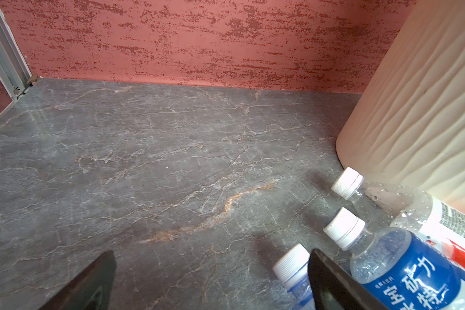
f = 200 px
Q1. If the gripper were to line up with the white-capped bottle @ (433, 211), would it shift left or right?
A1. Right.

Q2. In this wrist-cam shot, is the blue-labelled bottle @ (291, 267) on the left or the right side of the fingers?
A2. Right.

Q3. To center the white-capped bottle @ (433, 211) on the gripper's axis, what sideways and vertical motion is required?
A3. Right: 204 millimeters, down: 39 millimeters.

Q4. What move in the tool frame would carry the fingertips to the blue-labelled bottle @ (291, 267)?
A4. Right: 64 millimeters, down: 57 millimeters, forward: 36 millimeters.

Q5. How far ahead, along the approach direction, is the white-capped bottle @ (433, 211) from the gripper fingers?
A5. 71 millimeters.

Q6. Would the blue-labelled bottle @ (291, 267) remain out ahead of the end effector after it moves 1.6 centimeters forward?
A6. Yes.

